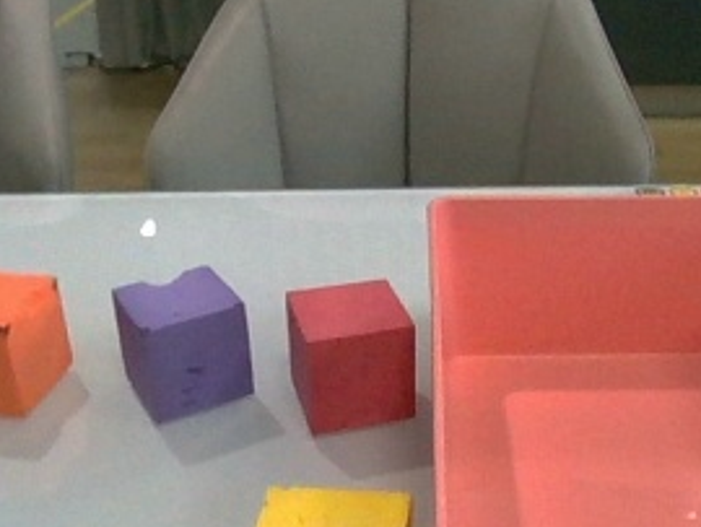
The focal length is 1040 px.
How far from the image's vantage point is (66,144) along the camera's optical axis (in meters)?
1.039

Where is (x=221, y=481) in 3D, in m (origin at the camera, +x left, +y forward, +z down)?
(0.067, 0.536, 0.114)

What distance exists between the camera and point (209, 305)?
573 millimetres

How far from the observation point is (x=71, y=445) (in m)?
0.572

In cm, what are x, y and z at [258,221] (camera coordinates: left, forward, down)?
(7.4, 84.2, -3.2)

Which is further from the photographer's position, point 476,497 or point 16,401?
point 16,401

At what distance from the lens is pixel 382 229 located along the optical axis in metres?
0.817

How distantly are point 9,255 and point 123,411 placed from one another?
25.6 centimetres

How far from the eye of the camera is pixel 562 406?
1.903ft

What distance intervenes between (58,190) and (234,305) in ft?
1.652

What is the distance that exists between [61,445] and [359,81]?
581 millimetres

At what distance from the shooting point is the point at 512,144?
1.042 meters

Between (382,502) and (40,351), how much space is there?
0.273 metres

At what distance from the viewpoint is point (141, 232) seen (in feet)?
2.737

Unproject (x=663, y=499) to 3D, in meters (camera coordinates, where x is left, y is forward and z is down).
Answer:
(-0.156, 0.502, 0.118)

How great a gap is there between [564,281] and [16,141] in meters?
0.631

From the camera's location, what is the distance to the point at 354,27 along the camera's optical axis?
104.7 centimetres

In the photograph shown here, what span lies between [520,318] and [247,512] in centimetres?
20.8

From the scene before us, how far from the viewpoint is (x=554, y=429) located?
22.05 inches
